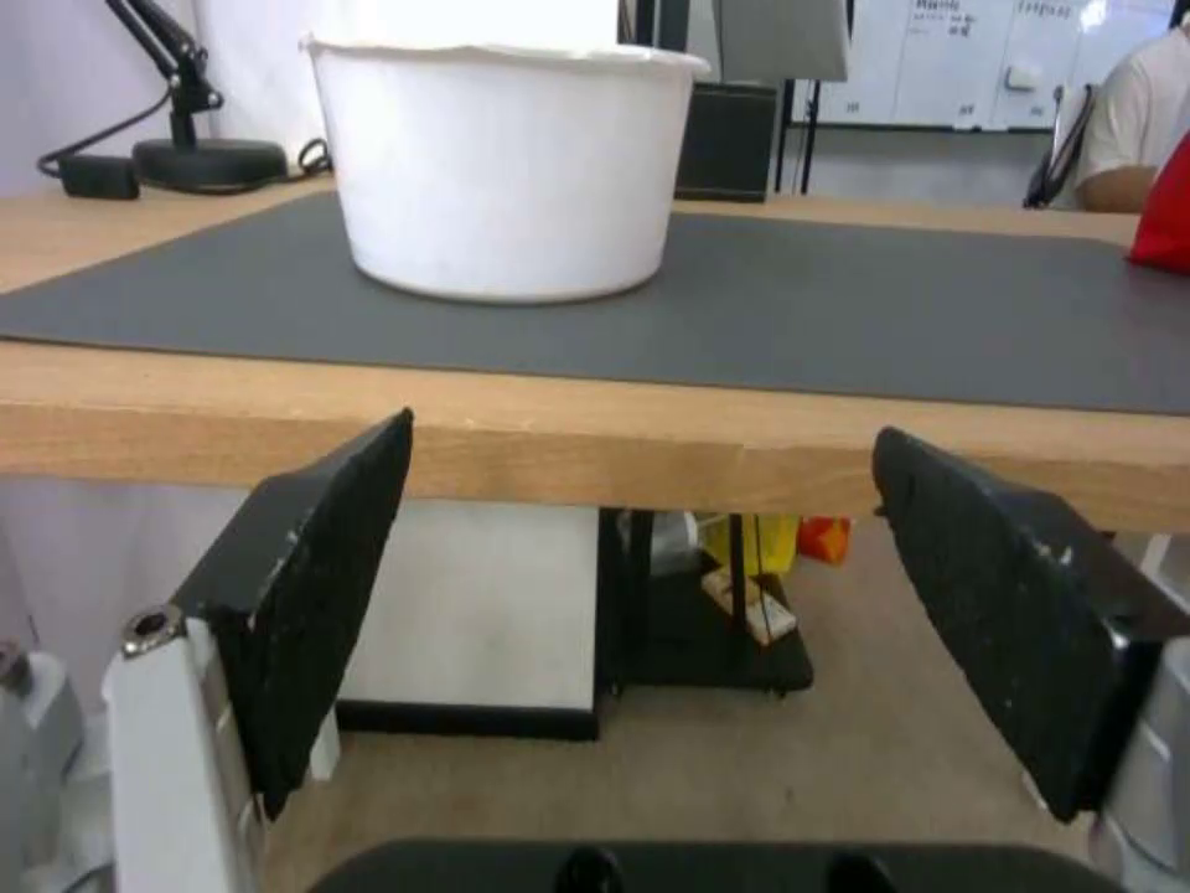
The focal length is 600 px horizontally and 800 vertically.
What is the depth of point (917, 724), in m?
1.222
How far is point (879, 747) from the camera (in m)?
1.172
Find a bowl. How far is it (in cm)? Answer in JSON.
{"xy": [502, 166], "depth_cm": 28.6}
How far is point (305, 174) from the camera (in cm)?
70.6
